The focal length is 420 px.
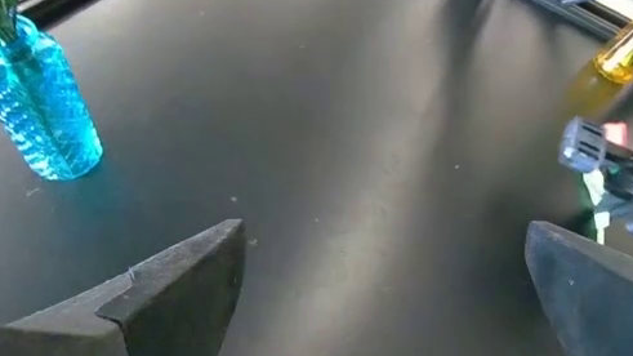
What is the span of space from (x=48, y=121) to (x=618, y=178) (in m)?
0.478

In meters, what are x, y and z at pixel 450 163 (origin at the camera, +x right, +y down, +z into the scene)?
(0.148, -0.016, 0.450)

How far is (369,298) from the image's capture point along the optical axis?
35.6cm

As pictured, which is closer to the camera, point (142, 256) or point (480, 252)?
point (142, 256)

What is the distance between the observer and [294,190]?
39.8 centimetres

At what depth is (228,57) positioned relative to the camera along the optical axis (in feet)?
1.546

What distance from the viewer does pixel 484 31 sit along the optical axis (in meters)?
0.594

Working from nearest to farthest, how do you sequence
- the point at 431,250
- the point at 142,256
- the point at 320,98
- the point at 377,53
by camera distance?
the point at 142,256 → the point at 431,250 → the point at 320,98 → the point at 377,53

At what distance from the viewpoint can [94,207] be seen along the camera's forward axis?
1.174 feet

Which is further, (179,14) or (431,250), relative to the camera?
(179,14)

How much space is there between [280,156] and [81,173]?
17.0 cm

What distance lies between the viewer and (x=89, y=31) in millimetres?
453

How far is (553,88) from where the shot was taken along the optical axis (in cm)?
55.6

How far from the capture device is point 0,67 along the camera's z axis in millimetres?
271

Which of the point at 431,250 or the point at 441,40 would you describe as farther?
the point at 441,40

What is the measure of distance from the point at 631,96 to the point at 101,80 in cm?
70.2

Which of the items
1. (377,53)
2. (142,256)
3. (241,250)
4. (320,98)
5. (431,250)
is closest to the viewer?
(241,250)

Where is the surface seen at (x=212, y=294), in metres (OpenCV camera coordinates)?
(-0.021, 0.024, 0.087)

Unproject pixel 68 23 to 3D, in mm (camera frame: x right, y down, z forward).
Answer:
(-257, -161, 453)

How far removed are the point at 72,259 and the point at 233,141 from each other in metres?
0.165

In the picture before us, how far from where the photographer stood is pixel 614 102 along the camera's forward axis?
1.863 feet

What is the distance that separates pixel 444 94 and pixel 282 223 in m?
0.270

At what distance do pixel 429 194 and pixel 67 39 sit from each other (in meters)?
0.402
